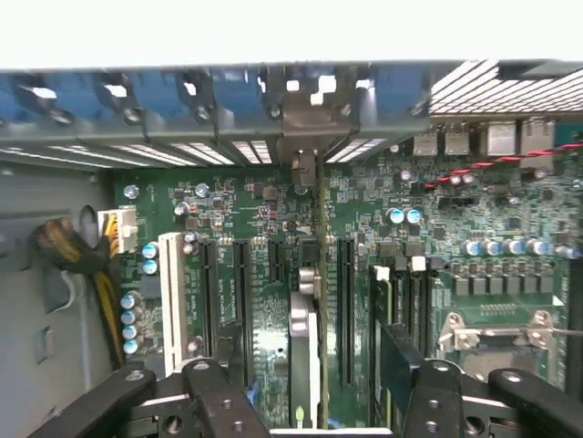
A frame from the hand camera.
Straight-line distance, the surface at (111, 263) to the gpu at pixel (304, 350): 12.7 cm.
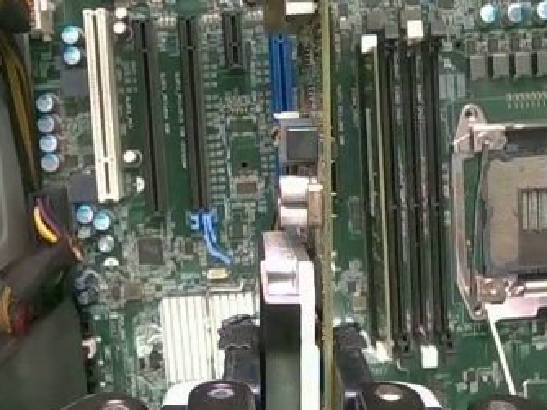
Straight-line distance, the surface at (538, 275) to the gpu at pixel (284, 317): 21.4 cm.
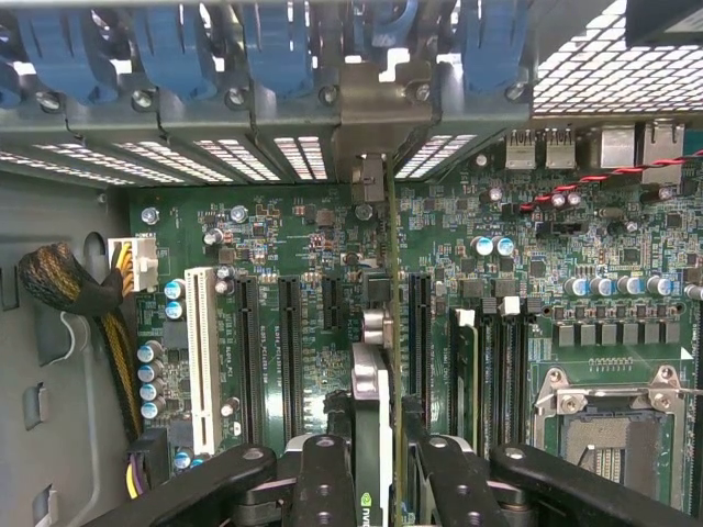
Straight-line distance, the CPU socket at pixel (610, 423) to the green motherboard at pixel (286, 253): 18.0 cm.
